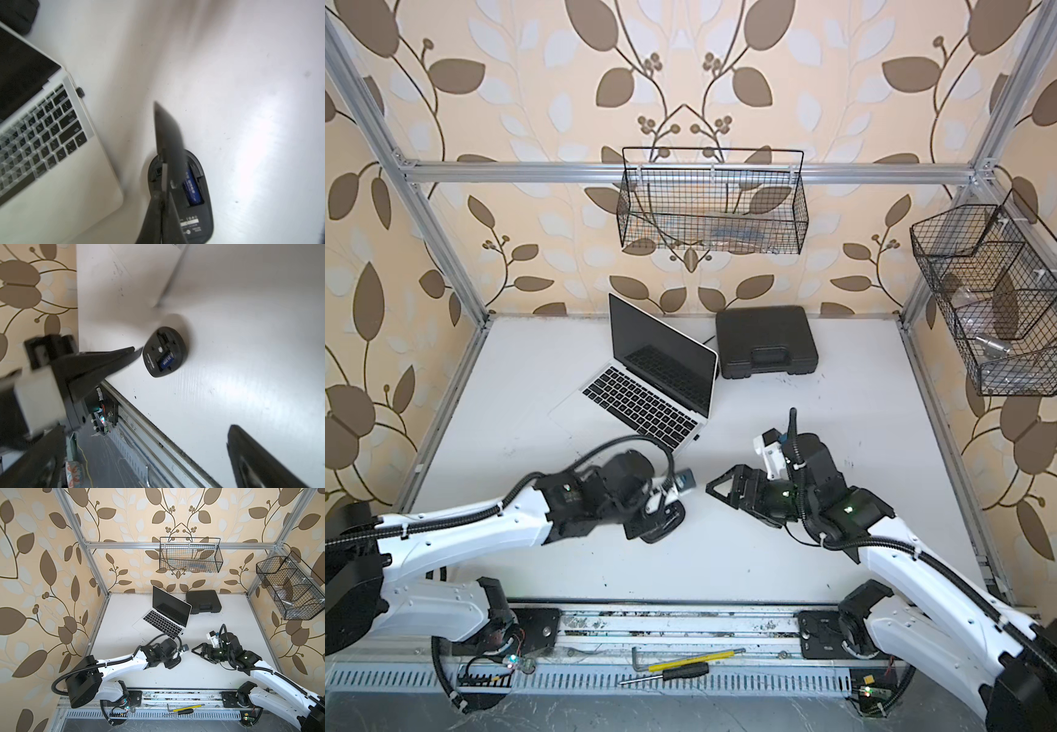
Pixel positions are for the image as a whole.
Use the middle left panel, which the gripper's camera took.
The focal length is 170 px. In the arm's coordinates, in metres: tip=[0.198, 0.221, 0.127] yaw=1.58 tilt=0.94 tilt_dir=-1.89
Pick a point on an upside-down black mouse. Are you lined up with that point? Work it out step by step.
Upside-down black mouse: pixel (165, 351)
Going straight down, the gripper lands at: (243, 379)
Offset right in the image ≈ -0.087 m
Offset up in the image ≈ 0.012 m
Image right, in the arm's axes = (cos(yaw), sin(yaw)) = (cos(1.58), sin(1.58)) = (-0.009, 1.000)
Image up, in the arm's axes = (-sin(yaw), cos(yaw)) = (-1.000, -0.009)
Move = offset right × image right + offset up × image up = -0.087 × (-0.009, 1.000) + 0.012 × (-1.000, -0.009) = (-0.011, -0.087) m
Target = tip + move = (0.198, 0.221) + (-0.011, -0.087) = (0.187, 0.134) m
Distance to move = √((-0.011)² + (-0.087)²) = 0.088 m
Lined up (within 0.02 m)? 0.088 ≥ 0.02, so no
